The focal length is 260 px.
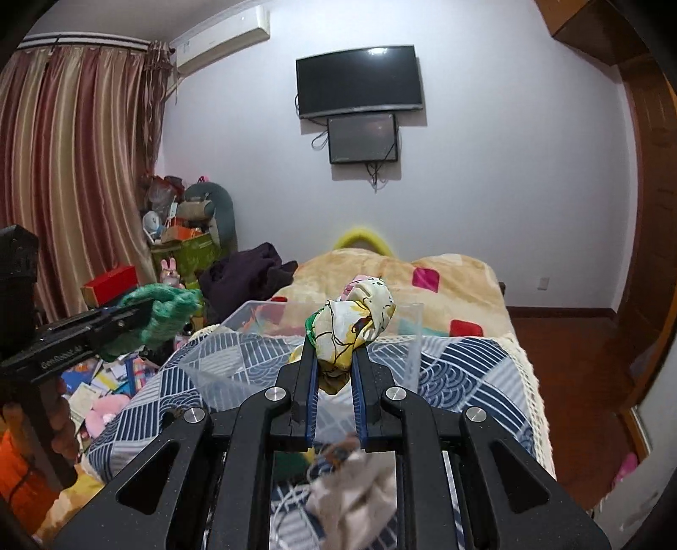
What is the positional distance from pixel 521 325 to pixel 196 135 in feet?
8.94

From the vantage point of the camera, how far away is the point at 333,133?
1333 mm

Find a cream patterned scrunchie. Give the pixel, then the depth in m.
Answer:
(356, 321), 0.116 m

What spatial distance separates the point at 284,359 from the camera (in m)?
0.36

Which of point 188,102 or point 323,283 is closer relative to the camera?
point 323,283

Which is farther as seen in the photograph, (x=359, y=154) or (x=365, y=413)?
(x=359, y=154)

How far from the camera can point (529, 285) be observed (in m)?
1.39

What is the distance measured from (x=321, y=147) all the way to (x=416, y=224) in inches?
29.11

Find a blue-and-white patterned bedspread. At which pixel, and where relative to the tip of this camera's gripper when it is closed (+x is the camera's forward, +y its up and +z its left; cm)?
(466, 372), offset (12.7, -6.8, -15.2)

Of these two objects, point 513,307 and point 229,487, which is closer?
point 229,487

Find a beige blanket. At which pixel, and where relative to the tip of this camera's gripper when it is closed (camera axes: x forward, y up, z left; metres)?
[381, 270], offset (0.676, 0.066, -0.156)

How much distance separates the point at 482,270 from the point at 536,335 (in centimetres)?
102.8

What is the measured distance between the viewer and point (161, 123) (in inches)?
62.16

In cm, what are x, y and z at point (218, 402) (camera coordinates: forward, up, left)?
(26.2, -14.2, 13.2)

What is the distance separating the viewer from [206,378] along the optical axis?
238mm

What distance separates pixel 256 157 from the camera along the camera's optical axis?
157.7 cm

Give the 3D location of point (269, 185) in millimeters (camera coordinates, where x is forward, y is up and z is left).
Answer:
(1631, 633, 407)

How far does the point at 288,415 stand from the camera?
7.4 cm

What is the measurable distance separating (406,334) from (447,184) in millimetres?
1320

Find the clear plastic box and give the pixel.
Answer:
(406, 338)

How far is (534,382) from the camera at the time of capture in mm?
221
